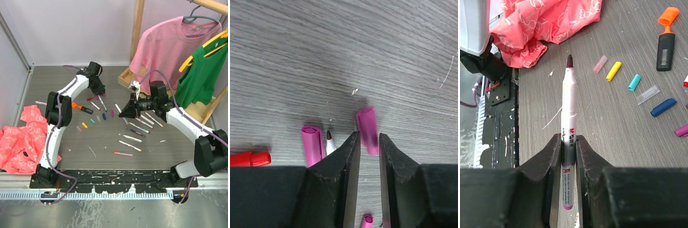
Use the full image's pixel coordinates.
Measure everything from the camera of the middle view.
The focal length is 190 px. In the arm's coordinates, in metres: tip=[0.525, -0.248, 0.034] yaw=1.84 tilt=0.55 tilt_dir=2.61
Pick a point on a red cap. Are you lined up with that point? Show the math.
Red cap: pixel (243, 158)
Where the gripper would land: (368, 135)
Gap right in the image ~ -0.088 m
Gap up in the image ~ 0.002 m
Image right, in the arm's axes = (cos(yaw), sin(yaw)) = (cos(1.84), sin(1.84)) = (-0.266, 0.964)
Image up, in the arm's axes = (-sin(yaw), cos(yaw)) = (-0.964, -0.266)
Move = gap right * image right + gap up * image up = -0.088 * (-0.266, 0.964) + 0.002 * (-0.964, -0.266) = (0.021, -0.085) m
Target = tip + move = (0.525, -0.248) + (0.021, -0.085) = (0.546, -0.333) m
Distance to move = sqrt(0.021**2 + (-0.085)**2) = 0.088 m
Lined up (within 0.02 m)? 0.088 >= 0.02, so no
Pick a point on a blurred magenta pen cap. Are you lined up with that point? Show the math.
Blurred magenta pen cap: pixel (367, 126)
Where the gripper would land: (368, 135)
Gap right in the image ~ 0.000 m
Gap up in the image ~ 0.009 m
Image right, in the arm's axes = (cos(yaw), sin(yaw)) = (cos(1.84), sin(1.84)) = (-0.266, 0.964)
Image up, in the arm's axes = (-sin(yaw), cos(yaw)) = (-0.964, -0.266)
Move = gap right * image right + gap up * image up = 0.000 * (-0.266, 0.964) + 0.009 * (-0.964, -0.266) = (-0.009, -0.002) m
Target = tip + move = (0.525, -0.248) + (-0.009, -0.002) = (0.516, -0.250) m
Distance to move = sqrt((-0.009)**2 + (-0.002)**2) = 0.009 m
Lined up (within 0.02 m)? 0.009 < 0.02, so yes
